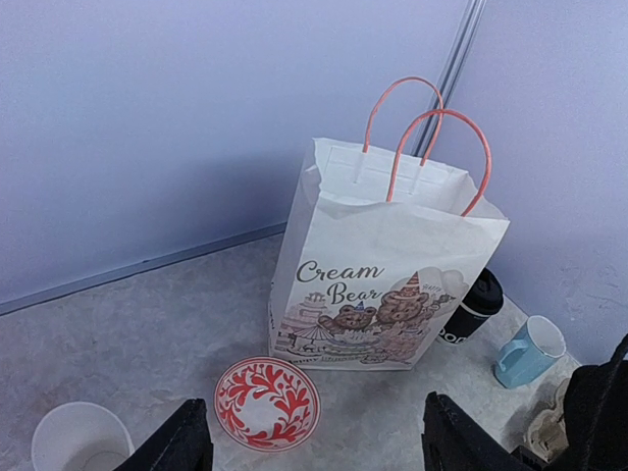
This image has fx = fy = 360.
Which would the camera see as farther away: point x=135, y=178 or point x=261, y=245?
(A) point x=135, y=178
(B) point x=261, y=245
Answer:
B
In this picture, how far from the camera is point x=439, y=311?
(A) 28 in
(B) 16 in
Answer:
B
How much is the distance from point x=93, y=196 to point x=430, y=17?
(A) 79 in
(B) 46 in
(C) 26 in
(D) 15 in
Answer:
C
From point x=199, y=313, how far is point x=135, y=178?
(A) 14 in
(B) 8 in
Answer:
B
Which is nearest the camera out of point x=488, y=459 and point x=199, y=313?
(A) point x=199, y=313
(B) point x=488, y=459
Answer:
B
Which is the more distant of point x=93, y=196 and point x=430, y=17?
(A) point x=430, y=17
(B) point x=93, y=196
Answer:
A
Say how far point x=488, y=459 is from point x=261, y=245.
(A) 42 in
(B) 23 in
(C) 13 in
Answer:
B
